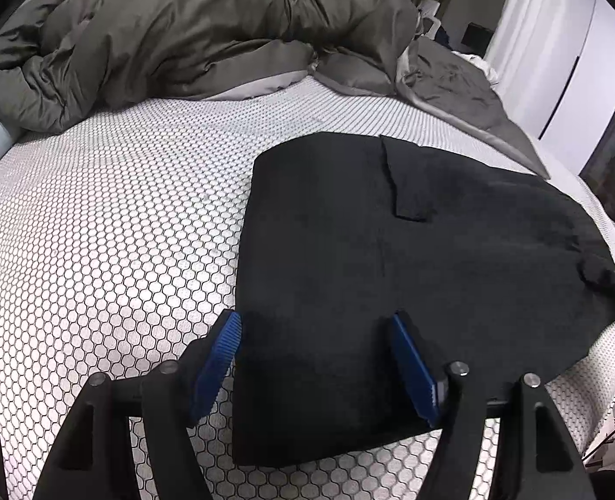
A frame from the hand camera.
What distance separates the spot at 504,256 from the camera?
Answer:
The camera is 170 millimeters from the spot at 504,256.
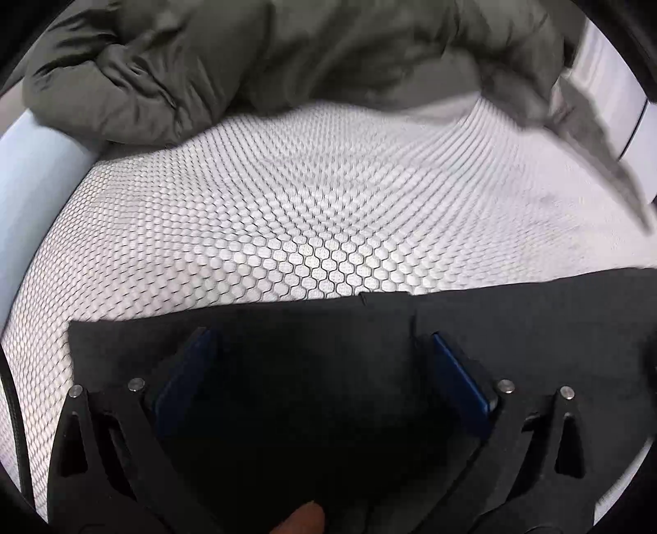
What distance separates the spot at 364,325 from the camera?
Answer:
The camera is 130 millimeters from the spot at 364,325.
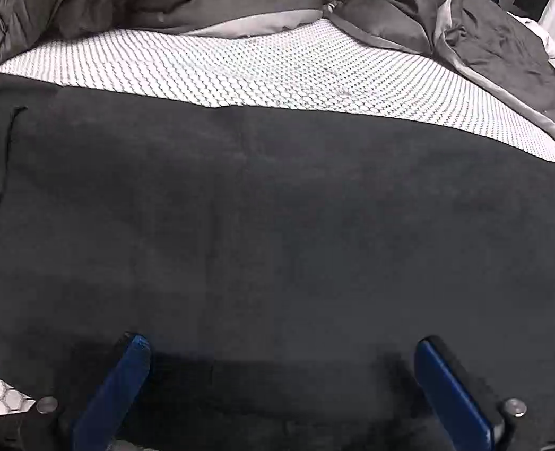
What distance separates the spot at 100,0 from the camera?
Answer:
The camera is 329 millimeters from the spot at 100,0.
